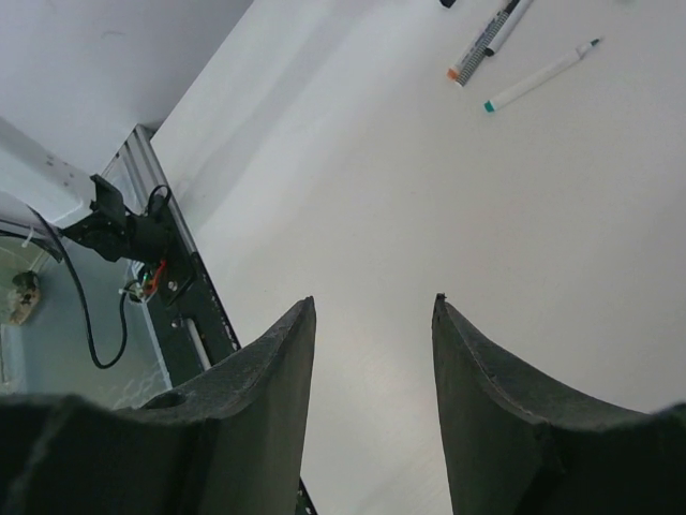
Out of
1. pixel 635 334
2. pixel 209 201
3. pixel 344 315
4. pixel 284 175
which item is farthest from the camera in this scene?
pixel 209 201

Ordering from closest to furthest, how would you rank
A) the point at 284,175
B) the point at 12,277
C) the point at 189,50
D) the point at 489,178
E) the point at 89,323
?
the point at 489,178 → the point at 284,175 → the point at 89,323 → the point at 189,50 → the point at 12,277

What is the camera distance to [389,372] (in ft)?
1.44

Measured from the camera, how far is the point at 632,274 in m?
0.33

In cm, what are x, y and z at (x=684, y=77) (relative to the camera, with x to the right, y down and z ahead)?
(27.3, -14.4, 34.6)

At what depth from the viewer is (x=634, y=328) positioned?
324 millimetres

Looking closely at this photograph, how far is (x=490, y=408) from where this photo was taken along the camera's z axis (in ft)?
0.24

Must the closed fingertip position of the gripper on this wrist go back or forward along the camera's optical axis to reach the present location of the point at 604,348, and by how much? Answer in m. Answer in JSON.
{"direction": "forward", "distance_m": 0.184}

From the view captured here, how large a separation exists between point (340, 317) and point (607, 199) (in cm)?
27.8

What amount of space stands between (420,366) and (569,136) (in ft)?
0.80

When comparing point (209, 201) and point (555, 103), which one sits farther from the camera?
point (209, 201)

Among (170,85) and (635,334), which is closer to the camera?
(635,334)

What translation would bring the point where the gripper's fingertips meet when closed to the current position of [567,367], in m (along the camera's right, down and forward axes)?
(0.164, 0.068, 0.196)

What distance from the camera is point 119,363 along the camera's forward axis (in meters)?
0.72

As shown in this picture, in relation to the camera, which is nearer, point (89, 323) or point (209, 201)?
point (209, 201)

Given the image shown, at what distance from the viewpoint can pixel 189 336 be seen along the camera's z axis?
0.63 m

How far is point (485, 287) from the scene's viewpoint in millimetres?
403

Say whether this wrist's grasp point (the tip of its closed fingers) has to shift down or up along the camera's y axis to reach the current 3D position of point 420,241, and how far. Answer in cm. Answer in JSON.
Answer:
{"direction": "up", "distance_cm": 3.2}

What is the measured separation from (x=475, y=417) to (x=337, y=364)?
1.333ft

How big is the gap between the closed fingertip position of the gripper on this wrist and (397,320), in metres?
0.31

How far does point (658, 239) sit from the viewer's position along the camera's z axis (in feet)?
1.08

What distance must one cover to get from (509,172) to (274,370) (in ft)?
1.25

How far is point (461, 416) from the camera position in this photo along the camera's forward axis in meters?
0.10

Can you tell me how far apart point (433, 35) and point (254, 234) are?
0.33 metres

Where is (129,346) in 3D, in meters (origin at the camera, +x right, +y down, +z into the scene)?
(-0.318, 0.132, 0.713)

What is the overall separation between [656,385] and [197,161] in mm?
671

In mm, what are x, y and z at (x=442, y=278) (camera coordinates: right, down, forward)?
(94, 20, 431)
